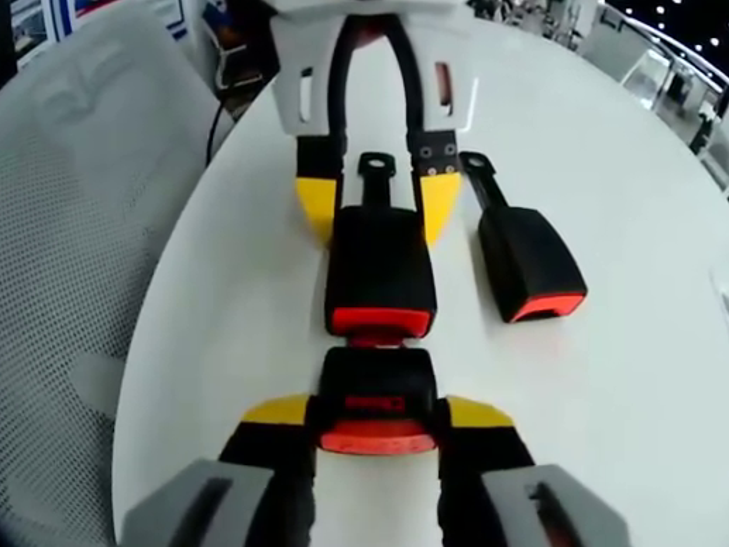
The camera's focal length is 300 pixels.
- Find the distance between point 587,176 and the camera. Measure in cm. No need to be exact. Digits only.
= 24
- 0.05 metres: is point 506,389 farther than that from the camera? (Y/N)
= Y
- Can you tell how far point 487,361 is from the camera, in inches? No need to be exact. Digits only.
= 6
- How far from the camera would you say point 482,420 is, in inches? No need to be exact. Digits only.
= 3
